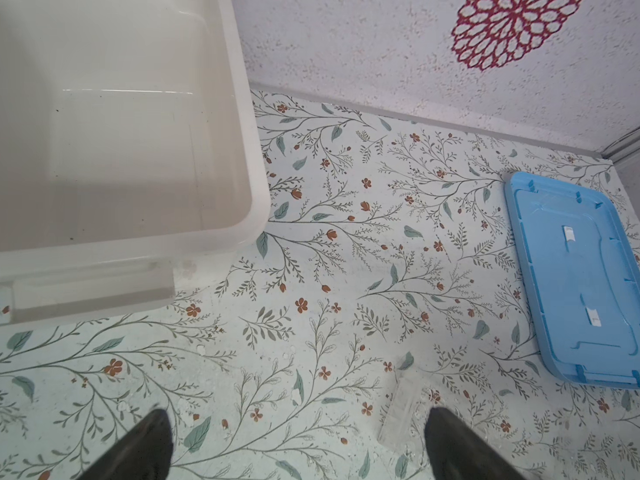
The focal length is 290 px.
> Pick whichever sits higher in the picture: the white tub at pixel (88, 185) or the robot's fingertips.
the white tub at pixel (88, 185)
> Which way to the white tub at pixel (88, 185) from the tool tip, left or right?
left
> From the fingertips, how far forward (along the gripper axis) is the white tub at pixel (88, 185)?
29.5 centimeters
